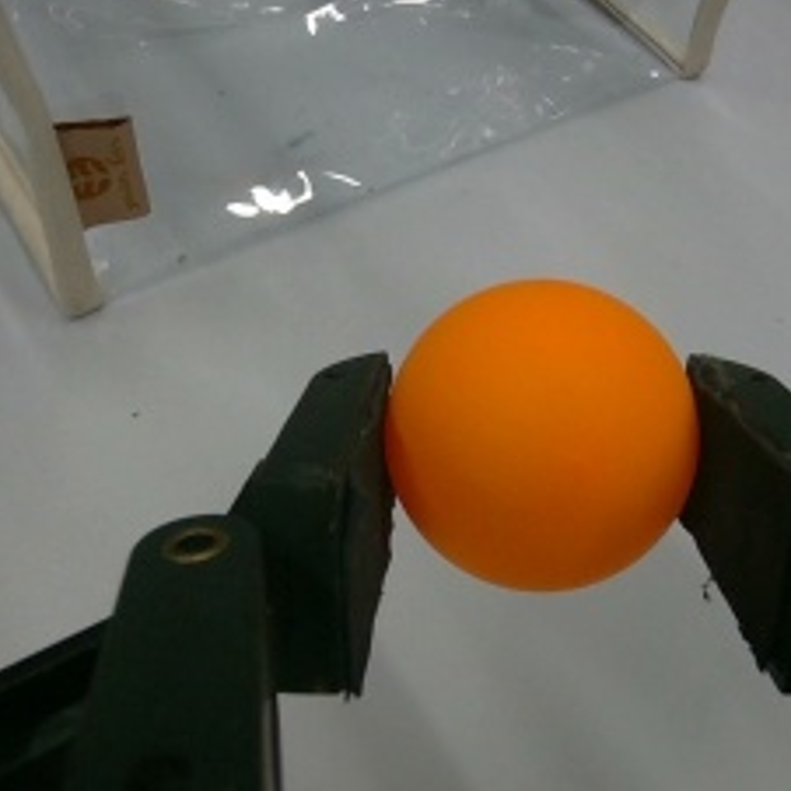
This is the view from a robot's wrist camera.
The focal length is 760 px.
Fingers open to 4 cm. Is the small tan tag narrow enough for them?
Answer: yes
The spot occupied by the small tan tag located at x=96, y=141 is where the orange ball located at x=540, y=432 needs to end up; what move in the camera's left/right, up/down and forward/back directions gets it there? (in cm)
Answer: left by 9.5 cm, up by 5.9 cm, forward by 10.8 cm
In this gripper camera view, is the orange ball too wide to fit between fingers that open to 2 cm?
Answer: yes
